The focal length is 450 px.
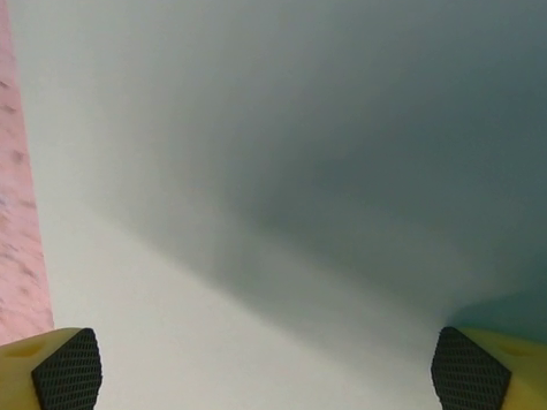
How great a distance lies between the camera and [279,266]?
0.108 metres

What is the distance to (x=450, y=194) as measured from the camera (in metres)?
0.088

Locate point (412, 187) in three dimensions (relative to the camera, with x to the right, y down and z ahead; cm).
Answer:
(2.8, -0.4, 9.1)

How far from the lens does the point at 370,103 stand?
0.090 meters

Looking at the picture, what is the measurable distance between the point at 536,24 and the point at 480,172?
0.088 ft

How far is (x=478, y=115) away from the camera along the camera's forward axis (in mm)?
82

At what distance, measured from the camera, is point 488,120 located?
0.082 meters

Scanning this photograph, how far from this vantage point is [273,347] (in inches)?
4.48

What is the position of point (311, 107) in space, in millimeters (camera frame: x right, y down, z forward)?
(8, -21, 95)

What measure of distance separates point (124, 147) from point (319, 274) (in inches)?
2.36

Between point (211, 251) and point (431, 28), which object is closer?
point (431, 28)

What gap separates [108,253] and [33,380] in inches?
2.40

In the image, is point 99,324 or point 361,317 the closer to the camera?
point 361,317

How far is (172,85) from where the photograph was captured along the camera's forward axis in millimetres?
107

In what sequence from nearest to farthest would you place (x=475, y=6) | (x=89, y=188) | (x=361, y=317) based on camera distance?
(x=475, y=6), (x=361, y=317), (x=89, y=188)

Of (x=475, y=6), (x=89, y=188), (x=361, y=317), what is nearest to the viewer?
(x=475, y=6)

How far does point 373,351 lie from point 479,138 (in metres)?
0.051

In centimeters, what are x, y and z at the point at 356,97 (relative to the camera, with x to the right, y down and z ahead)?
(1.7, -2.2, 9.1)

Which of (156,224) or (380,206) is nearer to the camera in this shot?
(380,206)

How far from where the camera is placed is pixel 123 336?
13.4 centimetres

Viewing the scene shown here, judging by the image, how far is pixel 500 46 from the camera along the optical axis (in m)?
0.078

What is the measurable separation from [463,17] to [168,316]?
0.329ft

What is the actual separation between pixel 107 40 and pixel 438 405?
116 mm
